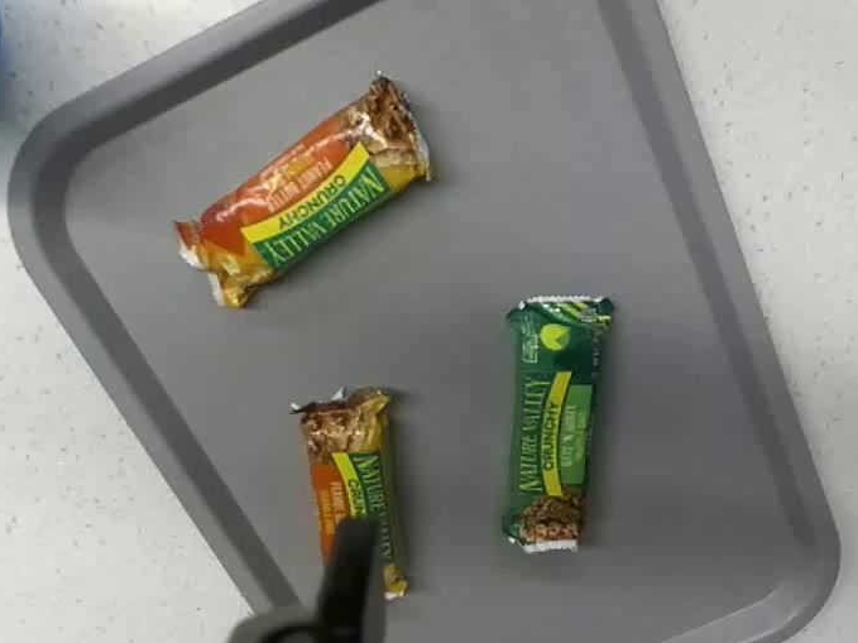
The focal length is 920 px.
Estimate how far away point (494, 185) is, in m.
0.435
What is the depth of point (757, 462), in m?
0.499
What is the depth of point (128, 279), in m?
0.442
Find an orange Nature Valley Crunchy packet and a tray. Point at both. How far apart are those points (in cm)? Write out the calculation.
Orange Nature Valley Crunchy packet: at (345, 168), depth ≈ 40.5 cm
Tray: at (570, 206), depth ≈ 44.1 cm
Offset in the image plane ≈ 10.3 cm
Depth offset = 44.1 - 40.5 = 3.6 cm
Straight-line distance = sqrt(offset in the image plane^2 + depth offset^2) = sqrt(10.3^2 + 3.6^2) = 10.9 cm
